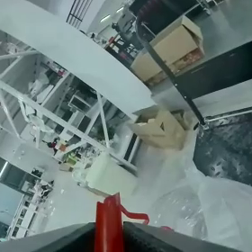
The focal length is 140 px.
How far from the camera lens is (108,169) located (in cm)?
102.2

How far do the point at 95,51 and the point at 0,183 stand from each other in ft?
19.549

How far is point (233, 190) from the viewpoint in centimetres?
44.8

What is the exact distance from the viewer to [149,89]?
140.4cm

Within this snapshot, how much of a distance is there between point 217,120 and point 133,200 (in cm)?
87.7

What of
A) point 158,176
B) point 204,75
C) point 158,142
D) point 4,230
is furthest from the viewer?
point 4,230

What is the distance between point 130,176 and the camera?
1131 mm

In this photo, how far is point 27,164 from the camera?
437.7 centimetres

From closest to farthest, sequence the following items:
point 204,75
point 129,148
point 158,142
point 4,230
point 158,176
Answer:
point 204,75, point 158,176, point 158,142, point 129,148, point 4,230

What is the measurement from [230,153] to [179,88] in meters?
0.384

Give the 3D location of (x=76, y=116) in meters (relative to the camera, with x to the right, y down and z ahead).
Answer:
(-0.430, -0.092, 1.152)

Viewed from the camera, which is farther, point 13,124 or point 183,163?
point 13,124

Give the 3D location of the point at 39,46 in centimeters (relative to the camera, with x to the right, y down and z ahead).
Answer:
(-67.7, -68.8, 95.8)

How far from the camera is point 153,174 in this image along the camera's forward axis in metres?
1.085

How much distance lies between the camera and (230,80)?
0.499 meters

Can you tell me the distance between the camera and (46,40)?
93.5 cm

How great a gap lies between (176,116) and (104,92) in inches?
24.91

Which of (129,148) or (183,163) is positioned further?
(129,148)

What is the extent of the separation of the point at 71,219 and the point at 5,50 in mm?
2355

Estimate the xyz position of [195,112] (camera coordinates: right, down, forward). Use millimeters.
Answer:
(371, -79, 710)

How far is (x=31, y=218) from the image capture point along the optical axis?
3276 millimetres

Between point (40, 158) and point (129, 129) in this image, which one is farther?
point (40, 158)

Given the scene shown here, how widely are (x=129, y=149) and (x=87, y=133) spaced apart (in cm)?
46.3
